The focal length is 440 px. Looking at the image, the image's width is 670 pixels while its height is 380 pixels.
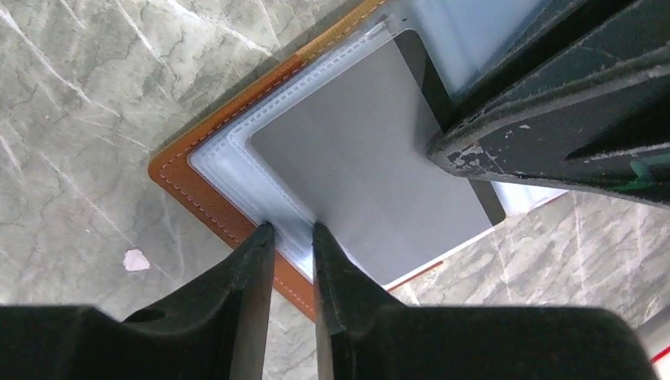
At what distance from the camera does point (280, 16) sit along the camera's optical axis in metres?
0.12

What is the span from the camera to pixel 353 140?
0.14 meters

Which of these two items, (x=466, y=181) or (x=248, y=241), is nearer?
(x=248, y=241)

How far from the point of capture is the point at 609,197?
0.19m

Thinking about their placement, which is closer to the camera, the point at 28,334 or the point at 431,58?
the point at 28,334

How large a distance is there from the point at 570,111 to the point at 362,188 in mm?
69

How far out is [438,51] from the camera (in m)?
0.13

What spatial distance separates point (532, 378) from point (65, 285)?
159 millimetres

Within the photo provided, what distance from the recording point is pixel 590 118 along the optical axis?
95 millimetres

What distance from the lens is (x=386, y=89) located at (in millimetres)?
131

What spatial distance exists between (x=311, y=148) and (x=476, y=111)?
4.9cm

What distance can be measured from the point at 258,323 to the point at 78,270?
0.08m

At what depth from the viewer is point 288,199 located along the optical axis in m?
0.15

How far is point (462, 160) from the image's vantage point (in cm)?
13.4

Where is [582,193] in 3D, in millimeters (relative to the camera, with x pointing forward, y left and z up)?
(183, -100, -1)

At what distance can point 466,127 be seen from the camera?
121mm

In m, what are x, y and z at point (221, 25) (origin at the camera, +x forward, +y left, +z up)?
(0.114, 0.030, 0.044)

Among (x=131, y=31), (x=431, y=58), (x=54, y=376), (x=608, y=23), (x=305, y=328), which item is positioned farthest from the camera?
(x=305, y=328)

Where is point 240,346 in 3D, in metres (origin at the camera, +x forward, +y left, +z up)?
(0.077, 0.017, -0.028)

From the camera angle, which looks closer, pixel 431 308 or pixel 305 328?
pixel 431 308

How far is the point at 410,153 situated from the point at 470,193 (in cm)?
3.2

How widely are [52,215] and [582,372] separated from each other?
0.15 metres

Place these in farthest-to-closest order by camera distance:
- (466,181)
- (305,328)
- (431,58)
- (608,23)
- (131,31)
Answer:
(305,328), (466,181), (431,58), (131,31), (608,23)
